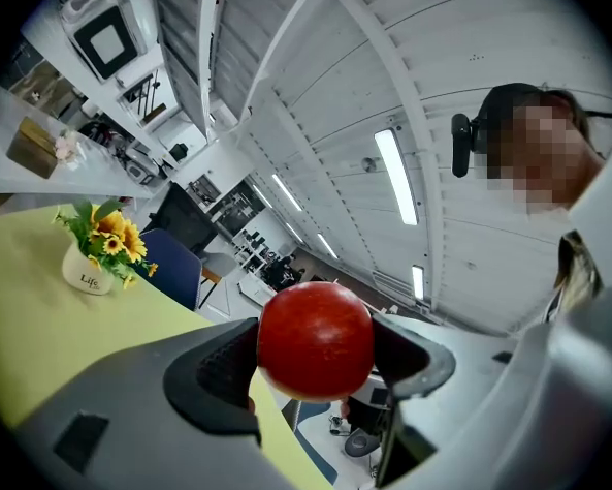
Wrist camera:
Has the apple at <315, 336> got more than 0.19 feet of space between it and the camera?
1. Yes 2. No
1
Can you tell if the point at <272, 129> is more than 20 feet away from the camera?
1. Yes 2. No
2
For the log: distance between the point at <272, 129> and the apple at <315, 336>?
1. 12.3 feet 2. 51.1 feet 3. 6.0 feet 4. 25.0 feet
1
The point at <290, 194> vs the point at <436, 160>, which is nearer the lens?
1. the point at <436, 160> 2. the point at <290, 194>
1
Depth reading at the point at <350, 113>?
1. 12.2 feet 2. 5.0 feet 3. 19.1 feet 4. 7.8 feet
2
Any idea how far the point at <414, 141> is from the point at <350, 113>?
1. 1.4 feet 2. 0.8 feet 3. 0.4 feet 4. 2.8 feet
4
Of the two, the point at <285, 123> and the point at <414, 141>, which one is farther back?
1. the point at <414, 141> 2. the point at <285, 123>
2
For this image, determine the depth of the point at <204, 231>.
1. 5.8 feet 2. 20.6 feet 3. 10.9 feet 4. 3.1 feet
4
